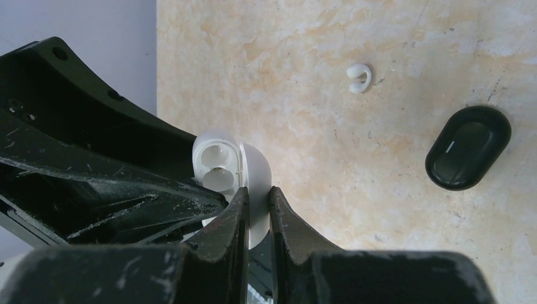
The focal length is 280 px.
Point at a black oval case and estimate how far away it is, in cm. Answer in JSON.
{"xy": [472, 140], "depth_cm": 19.2}
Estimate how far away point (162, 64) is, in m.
0.59
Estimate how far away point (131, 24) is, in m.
0.60
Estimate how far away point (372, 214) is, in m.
0.28
